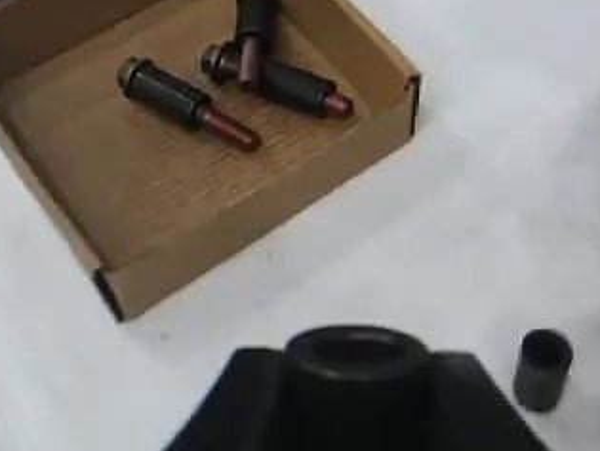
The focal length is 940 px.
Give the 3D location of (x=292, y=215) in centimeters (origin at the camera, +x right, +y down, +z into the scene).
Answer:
(-0.3, -0.4, 39.1)

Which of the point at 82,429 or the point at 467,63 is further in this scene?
the point at 467,63

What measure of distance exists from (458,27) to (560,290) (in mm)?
146

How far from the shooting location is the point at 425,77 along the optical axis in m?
0.429

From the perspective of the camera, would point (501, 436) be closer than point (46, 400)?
Yes

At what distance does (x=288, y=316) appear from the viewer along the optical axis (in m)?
0.370

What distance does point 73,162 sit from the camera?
1.375 feet

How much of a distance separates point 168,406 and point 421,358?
0.852 feet

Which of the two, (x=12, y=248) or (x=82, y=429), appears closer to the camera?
(x=82, y=429)

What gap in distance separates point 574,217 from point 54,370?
0.701 feet

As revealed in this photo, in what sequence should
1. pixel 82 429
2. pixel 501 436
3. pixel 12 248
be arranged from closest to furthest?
pixel 501 436
pixel 82 429
pixel 12 248

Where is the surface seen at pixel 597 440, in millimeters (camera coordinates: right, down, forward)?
(105, 75, 333)

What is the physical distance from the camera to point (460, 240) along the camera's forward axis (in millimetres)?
381

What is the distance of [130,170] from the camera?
1.358 ft

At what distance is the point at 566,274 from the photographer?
0.368m

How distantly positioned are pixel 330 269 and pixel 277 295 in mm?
24

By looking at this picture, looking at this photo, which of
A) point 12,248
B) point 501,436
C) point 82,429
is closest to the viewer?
point 501,436

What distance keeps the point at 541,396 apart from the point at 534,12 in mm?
200

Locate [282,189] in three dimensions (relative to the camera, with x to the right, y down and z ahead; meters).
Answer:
(-0.007, -0.014, 0.372)

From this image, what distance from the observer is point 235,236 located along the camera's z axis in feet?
1.235

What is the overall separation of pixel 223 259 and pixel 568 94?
0.171 metres

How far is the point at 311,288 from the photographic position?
1.233 feet

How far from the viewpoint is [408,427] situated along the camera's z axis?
4.06 inches
